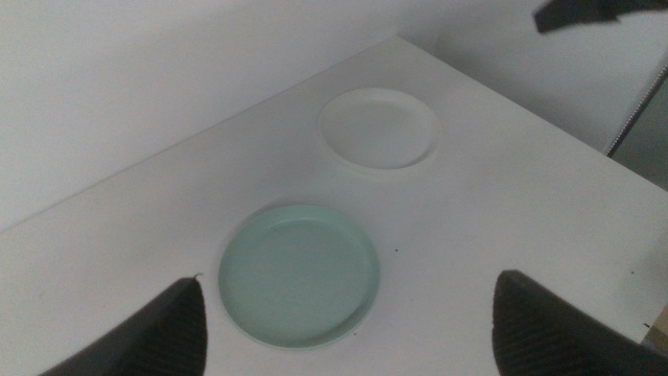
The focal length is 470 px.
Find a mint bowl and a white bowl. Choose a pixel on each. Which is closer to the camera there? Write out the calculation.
Mint bowl: pixel (300, 274), depth ≈ 56.0 cm
White bowl: pixel (378, 127), depth ≈ 73.5 cm
Depths: 56.0 < 73.5
Closer: mint bowl
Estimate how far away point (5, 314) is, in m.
0.526
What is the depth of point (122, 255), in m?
0.581
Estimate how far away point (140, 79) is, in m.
0.597
